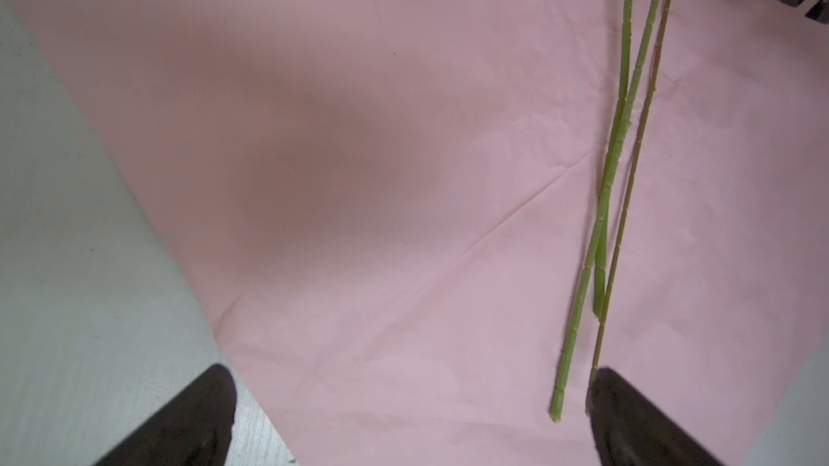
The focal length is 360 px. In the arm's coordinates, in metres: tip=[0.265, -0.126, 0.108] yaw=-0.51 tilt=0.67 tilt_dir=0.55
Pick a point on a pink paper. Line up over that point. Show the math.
Pink paper: at (330, 46)
Where the gripper would land: (340, 312)
Offset right in the picture ≈ -0.009 m
Offset up in the picture ≈ 0.130 m
Picture right, in the arm's axes = (cos(yaw), sin(yaw)) = (cos(-0.51), sin(-0.51)) = (0.873, -0.488)
Picture up, in the arm's axes = (-sin(yaw), cos(yaw)) = (0.488, 0.873)
Move = offset right × picture right + offset up × picture up = -0.009 × (0.873, -0.488) + 0.130 × (0.488, 0.873) = (0.056, 0.118) m
New position = tip + move = (0.265, -0.126) + (0.056, 0.118) = (0.321, -0.008) m
Distance to move = √(0.056² + 0.118²) = 0.131 m
Lined up before moving (within 0.02 m)? 0.131 ≥ 0.02, so no
